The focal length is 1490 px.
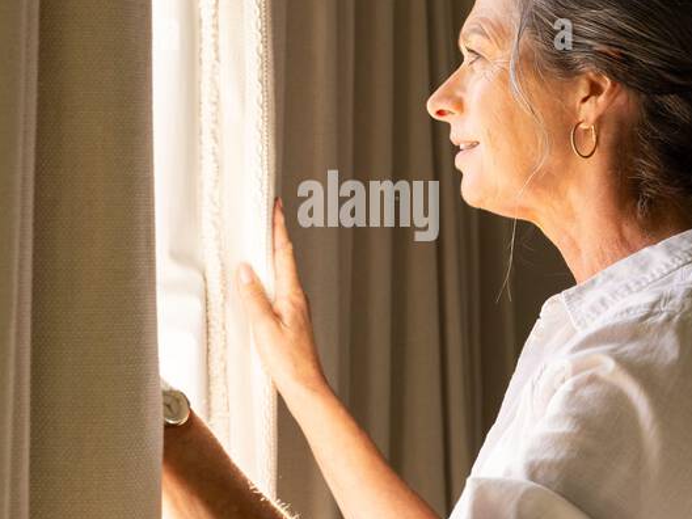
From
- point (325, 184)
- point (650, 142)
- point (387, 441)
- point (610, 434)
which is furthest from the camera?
point (387, 441)

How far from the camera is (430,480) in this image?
230 centimetres

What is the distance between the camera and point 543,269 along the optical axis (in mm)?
3121

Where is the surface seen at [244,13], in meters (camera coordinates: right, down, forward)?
(-0.11, -0.27, 1.64)

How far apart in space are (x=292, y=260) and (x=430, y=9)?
3.15 ft

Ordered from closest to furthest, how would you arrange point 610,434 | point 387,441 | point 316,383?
point 610,434 → point 316,383 → point 387,441

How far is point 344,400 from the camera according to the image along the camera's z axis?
6.51 feet

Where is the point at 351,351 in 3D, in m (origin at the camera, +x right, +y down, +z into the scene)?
(0.01, 0.13, 2.08)

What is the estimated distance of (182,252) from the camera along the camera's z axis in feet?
5.06

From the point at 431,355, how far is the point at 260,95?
805 mm

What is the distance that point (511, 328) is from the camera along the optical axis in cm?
299

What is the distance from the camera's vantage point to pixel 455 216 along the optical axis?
2605 mm

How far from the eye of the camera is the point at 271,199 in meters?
1.63

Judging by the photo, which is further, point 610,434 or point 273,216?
point 273,216

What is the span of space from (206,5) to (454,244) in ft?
3.36

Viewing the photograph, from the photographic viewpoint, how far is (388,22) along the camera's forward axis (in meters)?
2.18

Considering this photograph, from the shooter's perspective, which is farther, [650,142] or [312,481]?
[312,481]

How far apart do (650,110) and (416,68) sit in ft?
3.53

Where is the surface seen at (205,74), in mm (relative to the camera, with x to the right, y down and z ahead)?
(-151, -198, 1597)

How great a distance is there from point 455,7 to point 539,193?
1.31 metres

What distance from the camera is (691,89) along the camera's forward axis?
1.25 meters

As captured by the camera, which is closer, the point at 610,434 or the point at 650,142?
the point at 610,434

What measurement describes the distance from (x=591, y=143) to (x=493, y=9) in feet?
0.53
